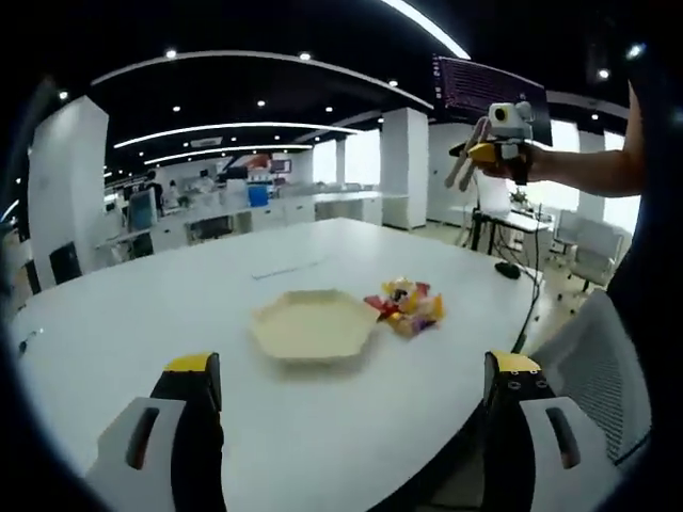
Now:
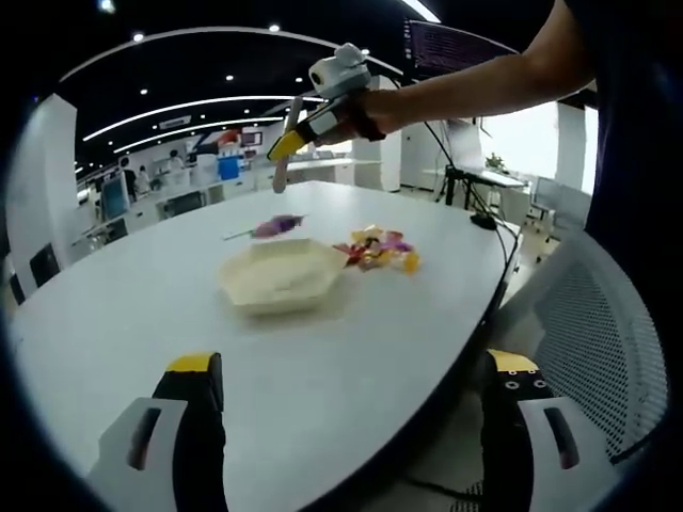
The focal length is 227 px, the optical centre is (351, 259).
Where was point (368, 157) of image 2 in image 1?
[395, 190]
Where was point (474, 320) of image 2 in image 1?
hidden
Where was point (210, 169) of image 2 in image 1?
[240, 194]
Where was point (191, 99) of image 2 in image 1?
[223, 121]
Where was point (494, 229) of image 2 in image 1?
[517, 278]
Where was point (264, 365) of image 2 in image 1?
[296, 414]
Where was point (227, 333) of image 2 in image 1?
[260, 380]
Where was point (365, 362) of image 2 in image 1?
[389, 417]
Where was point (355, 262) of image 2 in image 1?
[385, 318]
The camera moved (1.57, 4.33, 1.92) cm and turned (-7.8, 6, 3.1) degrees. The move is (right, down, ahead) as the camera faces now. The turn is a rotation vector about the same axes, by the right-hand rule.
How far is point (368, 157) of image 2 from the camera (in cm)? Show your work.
In image 1: (395, 190)
Lens distortion: too large to triangulate
Estimated depth ≈ 423.2 cm
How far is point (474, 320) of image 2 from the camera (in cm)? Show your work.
In image 1: hidden, so can't triangulate
Estimated depth ≈ 27.4 cm
